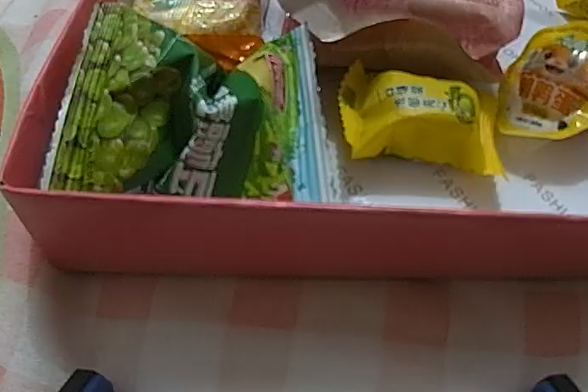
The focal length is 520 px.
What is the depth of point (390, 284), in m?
0.116
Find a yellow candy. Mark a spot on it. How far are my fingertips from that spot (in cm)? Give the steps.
Where the fingertips would meet: pixel (317, 366), depth ≈ 13.1 cm
Yellow candy: pixel (393, 113), depth ≈ 12.4 cm
Ahead = object depth - fingertip depth = 12.4 - 13.1 = -0.7 cm
Right of the fingertips ≈ 1.9 cm
Down from the fingertips ≈ -6.4 cm
Total distance = sqrt(ahead^2 + right^2 + down^2) = sqrt((-0.7)^2 + 1.9^2 + (-6.4)^2) = 6.7 cm
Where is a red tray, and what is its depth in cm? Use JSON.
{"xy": [84, 231], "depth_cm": 9.9}
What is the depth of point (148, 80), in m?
0.105
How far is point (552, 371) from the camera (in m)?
0.106
